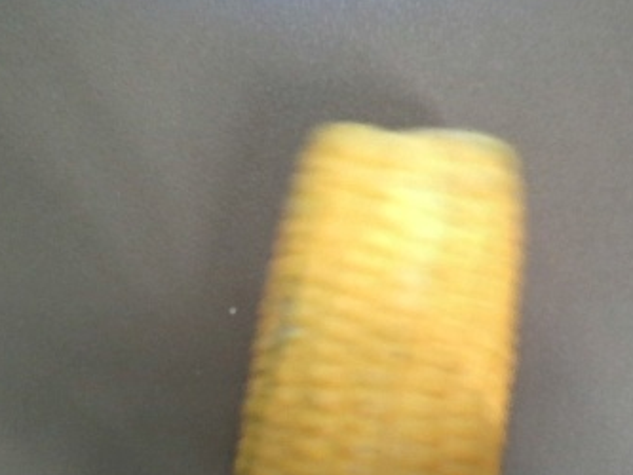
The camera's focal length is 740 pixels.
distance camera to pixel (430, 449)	121 mm
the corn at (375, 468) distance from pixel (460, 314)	30 mm
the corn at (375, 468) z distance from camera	120 mm
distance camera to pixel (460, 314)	122 mm
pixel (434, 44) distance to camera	147 mm
